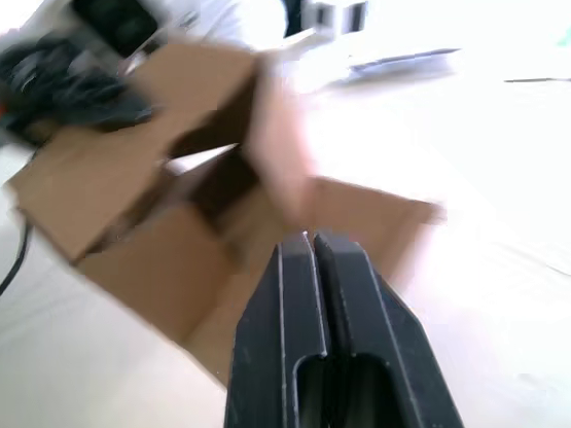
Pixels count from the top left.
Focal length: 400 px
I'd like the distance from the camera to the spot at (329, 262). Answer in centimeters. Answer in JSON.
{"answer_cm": 7.7}
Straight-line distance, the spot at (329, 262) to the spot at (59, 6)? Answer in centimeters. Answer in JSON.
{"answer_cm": 21.6}
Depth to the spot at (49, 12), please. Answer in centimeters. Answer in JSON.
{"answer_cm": 20.9}
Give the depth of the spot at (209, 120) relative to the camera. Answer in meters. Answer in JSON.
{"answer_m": 0.160}
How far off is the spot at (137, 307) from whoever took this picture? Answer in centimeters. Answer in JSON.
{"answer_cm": 14.7}
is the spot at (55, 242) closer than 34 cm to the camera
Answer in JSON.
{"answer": true}
